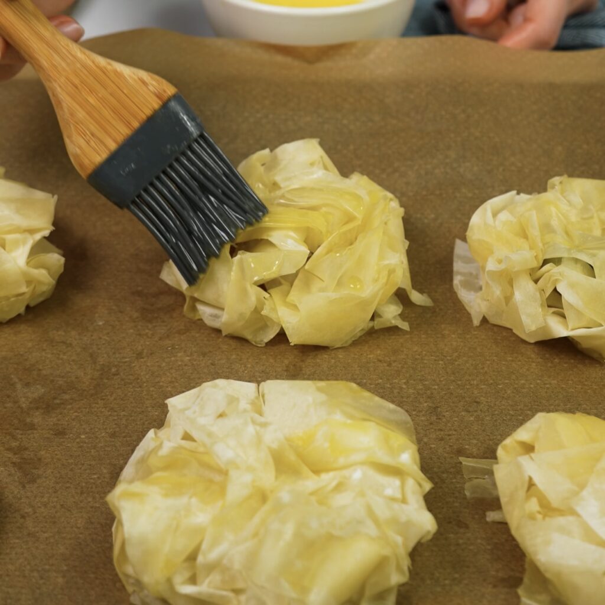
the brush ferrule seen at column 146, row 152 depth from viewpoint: 41 centimetres
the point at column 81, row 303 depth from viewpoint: 45 centimetres
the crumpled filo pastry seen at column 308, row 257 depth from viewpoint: 44 centimetres
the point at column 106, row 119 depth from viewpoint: 41 centimetres
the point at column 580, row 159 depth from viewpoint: 48 centimetres
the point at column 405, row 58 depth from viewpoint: 50 centimetres
